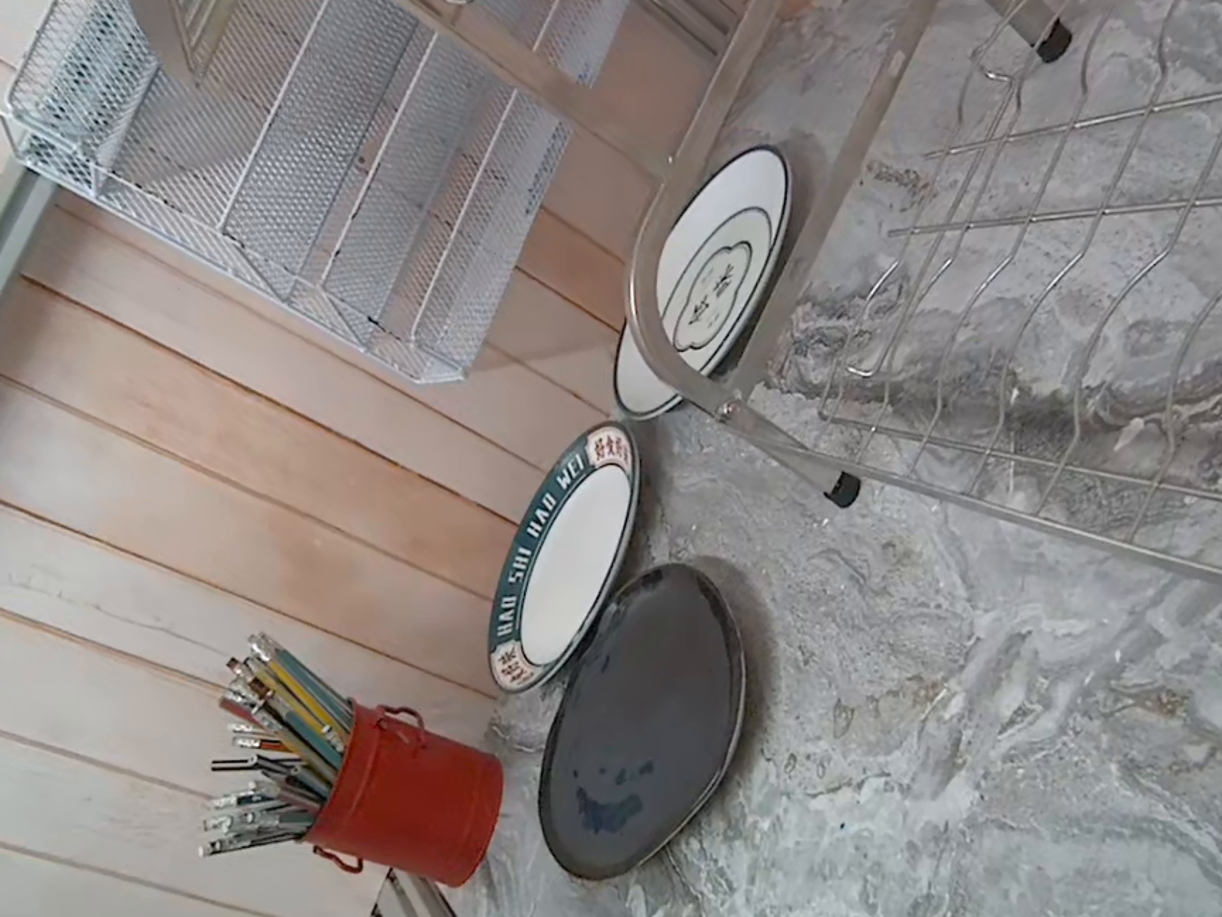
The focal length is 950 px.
From the camera's view, to reach the red pencil pot at (408, 810), which way must the black plate at (644, 734) travel horizontally? Return JSON. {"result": "left"}
I need to know whether the red pencil pot at (408, 810) is narrow enough for fingers that open to 7 centimetres. Is it? Return JSON. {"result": false}
